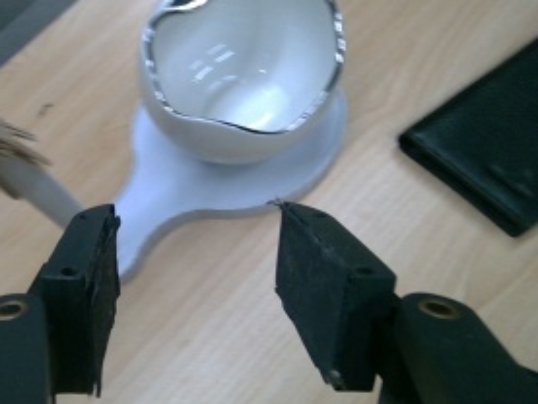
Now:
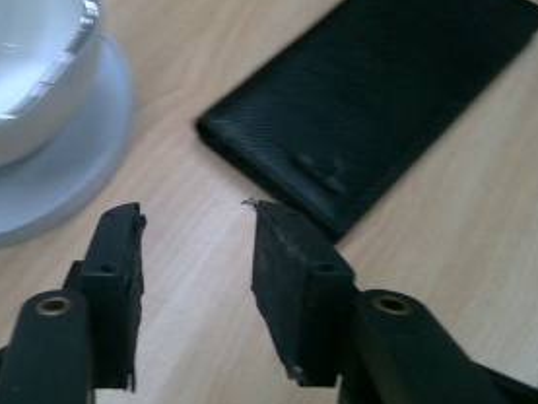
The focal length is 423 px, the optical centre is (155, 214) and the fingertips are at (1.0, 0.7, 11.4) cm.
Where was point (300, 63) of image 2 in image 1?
[497, 90]
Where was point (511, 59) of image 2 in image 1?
out of view
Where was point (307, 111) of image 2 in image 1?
[501, 130]
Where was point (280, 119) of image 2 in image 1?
[476, 136]
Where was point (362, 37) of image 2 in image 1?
out of view
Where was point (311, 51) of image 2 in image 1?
[509, 80]
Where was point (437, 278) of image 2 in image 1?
out of view
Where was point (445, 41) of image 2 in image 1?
out of view
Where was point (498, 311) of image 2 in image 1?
out of view
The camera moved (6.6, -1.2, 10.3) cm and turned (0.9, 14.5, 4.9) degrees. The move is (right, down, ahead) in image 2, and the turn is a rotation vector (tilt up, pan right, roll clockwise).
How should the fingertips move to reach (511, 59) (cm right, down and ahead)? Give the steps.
Match in image 1: out of view, so can't triangulate
Depth by eye ≈ 23.1 cm
Right of the camera ≈ 19.7 cm
Down from the camera ≈ -8.6 cm
Offset = (right, down, depth) − fingertips = (19.7, -8.6, 23.1) − (1.0, 0.7, 11.4) = (18.7, -9.3, 11.7) cm
Would the fingertips close on that exact spot? no
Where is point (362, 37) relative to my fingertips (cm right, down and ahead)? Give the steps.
Match in image 1: out of view, so can't triangulate
Depth by eye ≈ 23.8 cm
Right of the camera = (x − centre x) × depth / focal length = (362 − 155) × 23.8 / 423 = 11.6 cm
Down from the camera = (y − centre y) × depth / focal length = (37 − 214) × 23.8 / 423 = -10.0 cm
Offset = (right, down, depth) − fingertips = (11.6, -10.0, 23.8) − (1.0, 0.7, 11.4) = (10.6, -10.7, 12.4) cm
Would the fingertips close on that exact spot? no
